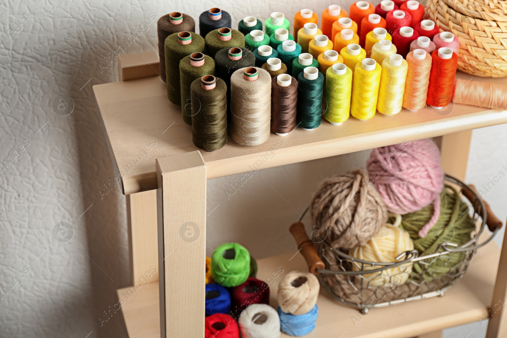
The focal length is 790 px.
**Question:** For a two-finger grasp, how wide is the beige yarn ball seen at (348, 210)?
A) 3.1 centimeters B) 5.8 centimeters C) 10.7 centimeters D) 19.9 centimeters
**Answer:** C) 10.7 centimeters

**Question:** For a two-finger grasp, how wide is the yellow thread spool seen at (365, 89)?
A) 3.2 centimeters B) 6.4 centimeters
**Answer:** A) 3.2 centimeters

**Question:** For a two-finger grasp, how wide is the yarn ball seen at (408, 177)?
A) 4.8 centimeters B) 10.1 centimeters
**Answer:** B) 10.1 centimeters

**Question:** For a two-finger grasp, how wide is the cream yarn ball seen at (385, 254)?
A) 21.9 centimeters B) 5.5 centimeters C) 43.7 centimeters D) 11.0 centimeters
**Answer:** D) 11.0 centimeters

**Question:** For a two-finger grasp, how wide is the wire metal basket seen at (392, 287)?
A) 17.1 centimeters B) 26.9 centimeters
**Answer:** B) 26.9 centimeters

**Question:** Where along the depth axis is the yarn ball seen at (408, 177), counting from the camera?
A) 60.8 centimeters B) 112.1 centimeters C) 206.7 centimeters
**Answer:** B) 112.1 centimeters

